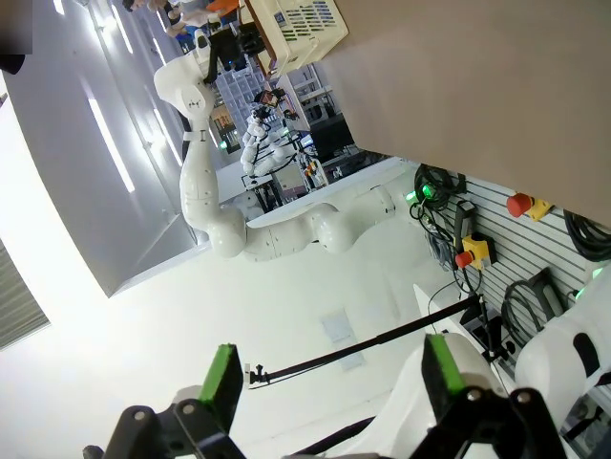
**Less than 1.7 m between the lens and point (403, 286)? Return a boolean.**
True

**How far is point (525, 234) from point (403, 275)?**
About 0.74 m, straight-line.

**Point (410, 302) — depth?**
About 1.38 m.

